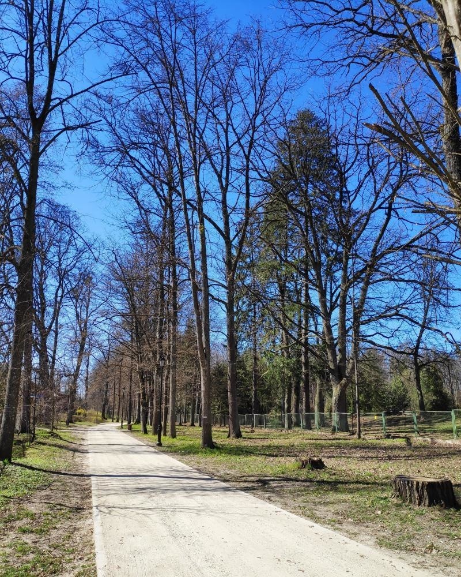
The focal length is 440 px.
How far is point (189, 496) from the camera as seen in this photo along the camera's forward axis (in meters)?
8.02

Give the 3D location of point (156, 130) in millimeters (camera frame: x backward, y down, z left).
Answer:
(-17922, -6425, 3019)

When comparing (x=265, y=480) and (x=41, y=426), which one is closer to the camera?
(x=265, y=480)

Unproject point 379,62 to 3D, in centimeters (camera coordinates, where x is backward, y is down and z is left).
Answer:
(-710, -365, -241)

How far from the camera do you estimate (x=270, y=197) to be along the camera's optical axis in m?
19.1

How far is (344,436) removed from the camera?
2133cm

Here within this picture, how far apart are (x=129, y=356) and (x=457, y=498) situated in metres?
23.8

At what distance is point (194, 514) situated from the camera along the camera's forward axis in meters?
6.66

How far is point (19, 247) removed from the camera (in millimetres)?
12375

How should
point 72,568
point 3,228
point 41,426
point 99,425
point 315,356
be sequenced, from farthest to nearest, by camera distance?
point 99,425
point 41,426
point 315,356
point 3,228
point 72,568

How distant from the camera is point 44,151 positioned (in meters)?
13.2

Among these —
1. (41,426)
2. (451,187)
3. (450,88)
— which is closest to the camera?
(451,187)

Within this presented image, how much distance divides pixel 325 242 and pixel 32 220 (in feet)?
50.9

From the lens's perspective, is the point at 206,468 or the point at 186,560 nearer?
the point at 186,560

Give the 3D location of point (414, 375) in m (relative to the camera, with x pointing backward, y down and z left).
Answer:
(-38.53, 7.65, -16.09)

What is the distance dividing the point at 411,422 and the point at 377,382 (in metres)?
7.39

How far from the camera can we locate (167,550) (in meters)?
5.06

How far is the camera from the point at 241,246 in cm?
1916

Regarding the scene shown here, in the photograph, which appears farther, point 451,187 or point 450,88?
point 450,88

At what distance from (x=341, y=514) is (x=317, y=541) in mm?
1495

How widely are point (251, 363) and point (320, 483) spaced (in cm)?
2833

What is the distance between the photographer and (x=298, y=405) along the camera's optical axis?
3344cm

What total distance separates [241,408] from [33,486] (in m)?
40.6
